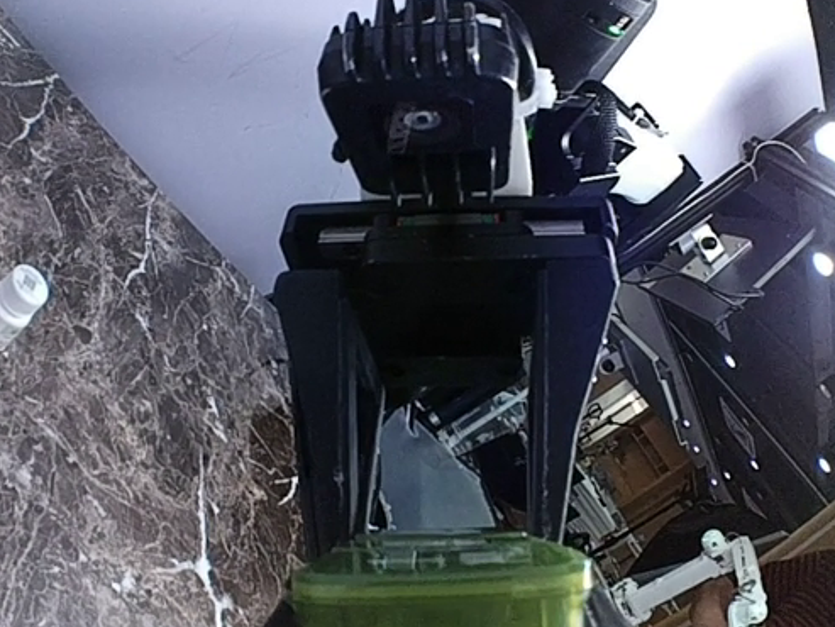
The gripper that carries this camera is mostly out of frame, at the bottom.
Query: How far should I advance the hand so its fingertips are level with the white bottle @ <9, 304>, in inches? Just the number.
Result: 6.5
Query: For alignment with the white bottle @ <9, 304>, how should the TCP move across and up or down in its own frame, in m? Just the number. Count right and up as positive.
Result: -0.226, -0.023
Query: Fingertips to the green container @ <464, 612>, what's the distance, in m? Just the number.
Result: 0.030
